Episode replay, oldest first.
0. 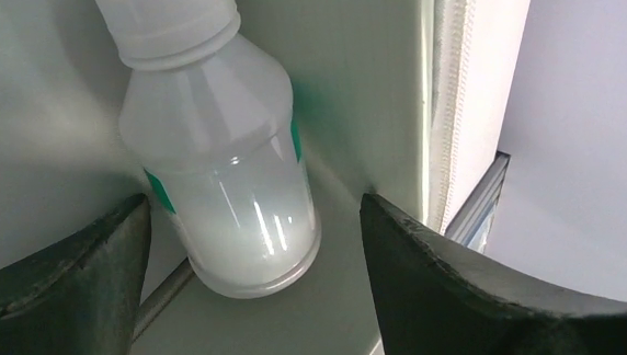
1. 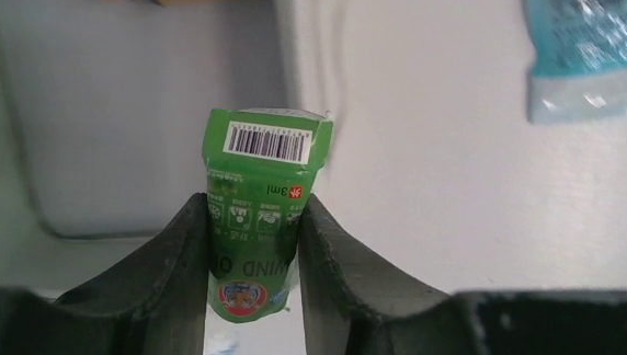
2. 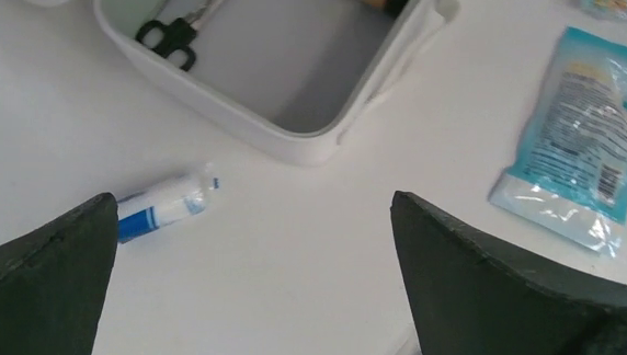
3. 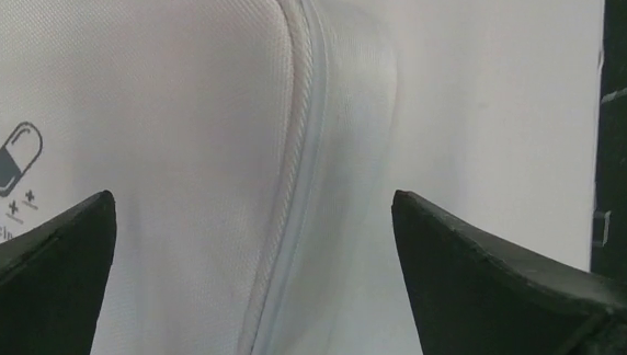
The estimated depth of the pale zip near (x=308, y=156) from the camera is 145 mm.
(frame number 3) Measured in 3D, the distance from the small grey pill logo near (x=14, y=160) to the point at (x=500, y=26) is 218 mm.
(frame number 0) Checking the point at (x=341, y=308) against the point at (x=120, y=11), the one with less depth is the point at (x=120, y=11).
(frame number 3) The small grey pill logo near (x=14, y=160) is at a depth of 203 mm.
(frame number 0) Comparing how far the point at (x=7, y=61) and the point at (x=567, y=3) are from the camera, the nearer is the point at (x=7, y=61).
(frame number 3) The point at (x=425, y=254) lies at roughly 127 mm from the camera.
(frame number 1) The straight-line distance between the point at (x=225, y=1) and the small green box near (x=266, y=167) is 185 mm.
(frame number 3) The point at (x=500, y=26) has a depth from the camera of 194 mm.
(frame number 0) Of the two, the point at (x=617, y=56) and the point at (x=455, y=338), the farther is the point at (x=617, y=56).
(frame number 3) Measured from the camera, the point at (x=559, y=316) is 73 mm away.
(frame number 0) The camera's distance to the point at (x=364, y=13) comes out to 97 mm.
